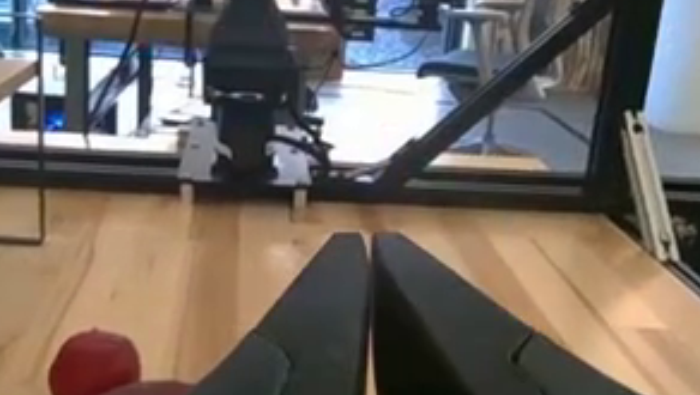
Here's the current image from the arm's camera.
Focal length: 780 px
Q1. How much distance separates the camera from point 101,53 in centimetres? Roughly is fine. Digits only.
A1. 199

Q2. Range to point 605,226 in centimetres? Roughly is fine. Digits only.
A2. 77

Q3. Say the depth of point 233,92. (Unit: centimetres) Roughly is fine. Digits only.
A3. 72

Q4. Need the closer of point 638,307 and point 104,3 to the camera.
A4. point 638,307

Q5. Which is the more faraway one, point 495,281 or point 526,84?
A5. point 526,84

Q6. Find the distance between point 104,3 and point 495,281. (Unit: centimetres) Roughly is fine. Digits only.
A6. 163

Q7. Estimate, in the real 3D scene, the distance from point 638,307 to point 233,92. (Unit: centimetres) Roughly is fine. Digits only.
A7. 39

